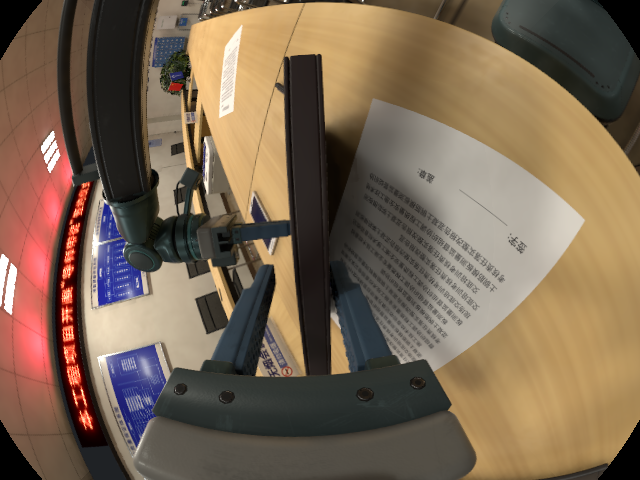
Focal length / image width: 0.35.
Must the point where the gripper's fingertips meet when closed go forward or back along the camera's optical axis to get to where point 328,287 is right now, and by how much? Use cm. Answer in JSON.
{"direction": "back", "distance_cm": 5.5}

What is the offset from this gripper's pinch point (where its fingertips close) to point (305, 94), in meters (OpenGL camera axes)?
(0.007, 0.089, 0.082)

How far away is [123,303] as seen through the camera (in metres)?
2.048

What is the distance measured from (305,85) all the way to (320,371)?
0.544ft

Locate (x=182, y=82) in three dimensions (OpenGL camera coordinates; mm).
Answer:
(-2417, 2769, -2653)

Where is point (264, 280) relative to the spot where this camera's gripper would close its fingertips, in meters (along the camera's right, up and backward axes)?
(-0.022, -0.001, 0.030)

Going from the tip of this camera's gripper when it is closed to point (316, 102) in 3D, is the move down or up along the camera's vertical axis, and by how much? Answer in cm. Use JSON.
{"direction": "up", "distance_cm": 8.5}

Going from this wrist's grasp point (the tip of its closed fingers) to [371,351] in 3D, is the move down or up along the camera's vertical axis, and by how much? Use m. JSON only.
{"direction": "down", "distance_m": 0.017}

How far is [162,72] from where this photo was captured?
7.630 feet

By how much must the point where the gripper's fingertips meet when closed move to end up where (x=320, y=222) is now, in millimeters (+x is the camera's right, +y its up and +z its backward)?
(14, 33, 65)

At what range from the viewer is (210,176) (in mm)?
1428

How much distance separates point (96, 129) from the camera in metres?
0.106

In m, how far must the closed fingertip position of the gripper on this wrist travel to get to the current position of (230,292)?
1.327

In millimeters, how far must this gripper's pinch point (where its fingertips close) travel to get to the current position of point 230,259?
151

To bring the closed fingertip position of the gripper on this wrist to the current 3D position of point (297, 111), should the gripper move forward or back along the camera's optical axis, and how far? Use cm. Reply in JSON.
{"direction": "back", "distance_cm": 8.0}

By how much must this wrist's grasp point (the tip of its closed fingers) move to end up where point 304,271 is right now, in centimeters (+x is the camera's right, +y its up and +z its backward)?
(0.6, 0.9, 5.7)

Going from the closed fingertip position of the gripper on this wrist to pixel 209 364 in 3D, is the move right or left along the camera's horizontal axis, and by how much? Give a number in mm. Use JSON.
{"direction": "left", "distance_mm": 26}

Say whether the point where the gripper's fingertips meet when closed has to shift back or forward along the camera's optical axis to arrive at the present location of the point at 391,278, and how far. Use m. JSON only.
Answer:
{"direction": "forward", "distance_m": 0.054}
